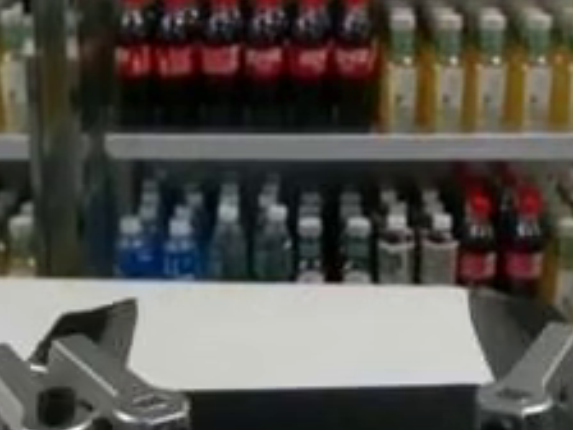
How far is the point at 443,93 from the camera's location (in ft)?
4.392

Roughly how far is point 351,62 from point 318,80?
0.060 m

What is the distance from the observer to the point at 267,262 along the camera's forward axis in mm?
1414

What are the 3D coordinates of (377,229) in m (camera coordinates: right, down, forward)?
(0.153, 0.021, 1.449)

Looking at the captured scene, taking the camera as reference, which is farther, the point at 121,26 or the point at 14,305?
the point at 121,26

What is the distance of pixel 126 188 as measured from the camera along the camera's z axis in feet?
4.937

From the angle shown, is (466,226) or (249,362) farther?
(466,226)

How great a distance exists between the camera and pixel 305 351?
58.2 centimetres

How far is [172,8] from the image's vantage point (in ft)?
4.357

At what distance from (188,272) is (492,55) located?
607 millimetres

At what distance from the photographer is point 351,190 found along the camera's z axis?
1.576m

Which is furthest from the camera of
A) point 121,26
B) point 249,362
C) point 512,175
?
point 512,175

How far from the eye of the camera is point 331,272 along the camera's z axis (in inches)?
57.25

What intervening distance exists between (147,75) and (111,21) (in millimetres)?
115

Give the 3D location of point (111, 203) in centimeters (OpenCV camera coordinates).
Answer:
(-29.6, -2.2, 143.8)

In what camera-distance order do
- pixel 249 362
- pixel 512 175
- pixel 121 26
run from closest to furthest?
pixel 249 362 → pixel 121 26 → pixel 512 175

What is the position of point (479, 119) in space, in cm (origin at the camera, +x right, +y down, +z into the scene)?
(31.0, -15.5, 135.4)

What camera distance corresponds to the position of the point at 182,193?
155.9 centimetres

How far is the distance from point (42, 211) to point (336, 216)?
1.709 feet

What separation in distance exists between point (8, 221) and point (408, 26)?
2.481 feet

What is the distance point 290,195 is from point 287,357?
998 mm

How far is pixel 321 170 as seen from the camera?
160.0cm
